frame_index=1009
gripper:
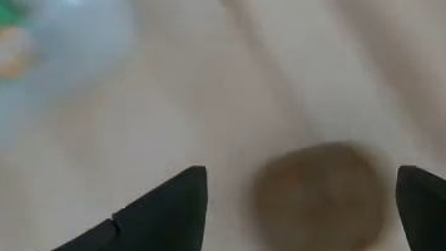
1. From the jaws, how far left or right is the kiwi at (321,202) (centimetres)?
1.2 cm right
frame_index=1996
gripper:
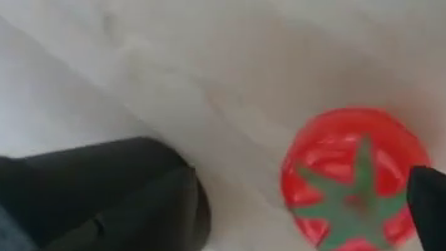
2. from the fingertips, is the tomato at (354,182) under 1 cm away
nope
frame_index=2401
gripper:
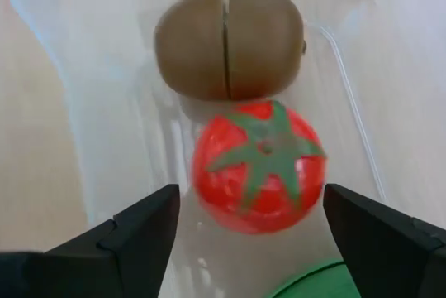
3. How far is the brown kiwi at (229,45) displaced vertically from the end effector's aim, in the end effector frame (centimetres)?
5.8 cm up
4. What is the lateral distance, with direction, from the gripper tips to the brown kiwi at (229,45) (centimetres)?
1.0 cm left
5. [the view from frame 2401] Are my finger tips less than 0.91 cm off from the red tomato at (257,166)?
nope
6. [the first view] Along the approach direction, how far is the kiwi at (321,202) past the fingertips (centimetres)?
5.1 cm
